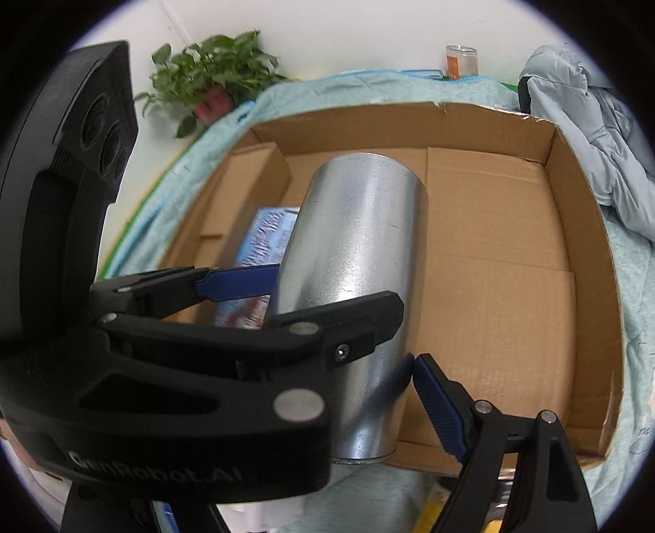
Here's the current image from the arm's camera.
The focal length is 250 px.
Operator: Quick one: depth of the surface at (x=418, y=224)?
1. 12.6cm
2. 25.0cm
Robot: 1
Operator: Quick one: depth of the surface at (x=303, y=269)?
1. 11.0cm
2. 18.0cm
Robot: 1
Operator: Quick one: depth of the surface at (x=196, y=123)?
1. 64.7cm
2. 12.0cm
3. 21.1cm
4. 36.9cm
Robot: 1
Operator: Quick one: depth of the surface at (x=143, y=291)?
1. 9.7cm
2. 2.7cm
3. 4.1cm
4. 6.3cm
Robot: 1
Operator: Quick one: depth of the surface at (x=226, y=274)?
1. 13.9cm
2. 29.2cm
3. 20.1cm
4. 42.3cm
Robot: 1
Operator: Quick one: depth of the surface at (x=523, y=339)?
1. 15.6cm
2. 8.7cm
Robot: 1
